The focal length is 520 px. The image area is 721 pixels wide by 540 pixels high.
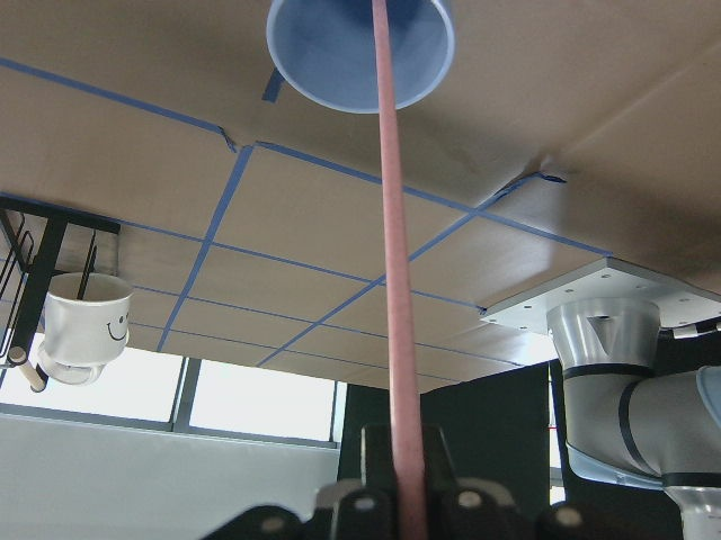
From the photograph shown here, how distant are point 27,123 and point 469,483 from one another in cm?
49.6

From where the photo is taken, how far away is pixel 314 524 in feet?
0.373

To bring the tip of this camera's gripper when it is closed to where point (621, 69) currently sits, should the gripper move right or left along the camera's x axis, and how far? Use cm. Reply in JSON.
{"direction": "right", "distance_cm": 16.3}

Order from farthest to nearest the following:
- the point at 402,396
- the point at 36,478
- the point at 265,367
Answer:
the point at 36,478 > the point at 265,367 > the point at 402,396

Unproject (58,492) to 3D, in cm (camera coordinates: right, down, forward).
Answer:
(-130.5, 95.4, 218.3)

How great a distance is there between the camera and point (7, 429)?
7.121ft

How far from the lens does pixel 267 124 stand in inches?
17.11

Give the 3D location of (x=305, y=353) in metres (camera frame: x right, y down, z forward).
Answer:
(-0.139, 0.198, 1.182)

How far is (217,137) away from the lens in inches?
18.01

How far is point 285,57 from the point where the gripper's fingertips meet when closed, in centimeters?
17.4

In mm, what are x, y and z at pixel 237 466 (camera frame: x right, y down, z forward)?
(-636, 979, 2544)

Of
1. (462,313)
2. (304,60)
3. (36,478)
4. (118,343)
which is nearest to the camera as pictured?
(304,60)

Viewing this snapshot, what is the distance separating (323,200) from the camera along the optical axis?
0.546 m

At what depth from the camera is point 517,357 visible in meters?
1.083

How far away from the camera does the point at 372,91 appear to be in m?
0.253

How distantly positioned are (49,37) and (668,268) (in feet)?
2.216

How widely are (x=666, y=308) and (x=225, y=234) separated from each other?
0.609 meters

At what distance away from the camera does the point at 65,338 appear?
588mm

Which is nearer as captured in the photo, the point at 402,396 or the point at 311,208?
the point at 402,396

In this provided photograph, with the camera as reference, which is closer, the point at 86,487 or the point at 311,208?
the point at 311,208

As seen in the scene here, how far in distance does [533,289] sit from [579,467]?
24.1 cm

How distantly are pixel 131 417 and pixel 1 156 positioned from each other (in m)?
2.238

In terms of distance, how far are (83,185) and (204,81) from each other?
0.238 meters

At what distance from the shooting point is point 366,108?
0.252 metres

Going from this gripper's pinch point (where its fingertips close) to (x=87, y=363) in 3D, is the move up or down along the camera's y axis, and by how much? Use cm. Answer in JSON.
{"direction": "down", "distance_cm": 5.4}

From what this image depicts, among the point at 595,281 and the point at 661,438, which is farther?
the point at 595,281

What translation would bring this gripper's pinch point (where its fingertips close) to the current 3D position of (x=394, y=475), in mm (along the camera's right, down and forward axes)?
(-4, -9, -32)
